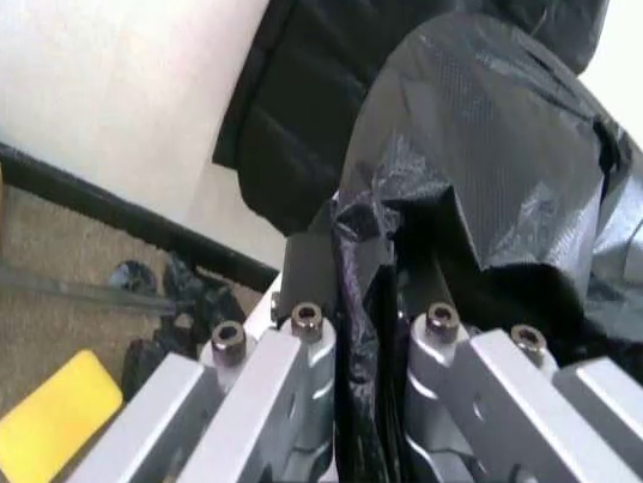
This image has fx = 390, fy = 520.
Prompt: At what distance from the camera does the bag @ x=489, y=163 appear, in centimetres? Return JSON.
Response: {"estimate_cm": 11.7}

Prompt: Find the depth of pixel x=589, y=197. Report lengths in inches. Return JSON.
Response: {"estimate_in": 4.7}

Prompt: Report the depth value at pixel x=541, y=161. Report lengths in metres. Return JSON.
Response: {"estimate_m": 0.120}

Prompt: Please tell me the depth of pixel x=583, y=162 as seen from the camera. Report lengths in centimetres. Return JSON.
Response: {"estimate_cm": 12.4}

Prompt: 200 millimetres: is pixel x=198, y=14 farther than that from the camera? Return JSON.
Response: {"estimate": true}

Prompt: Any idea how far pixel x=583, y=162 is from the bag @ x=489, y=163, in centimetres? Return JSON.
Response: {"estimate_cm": 3.4}

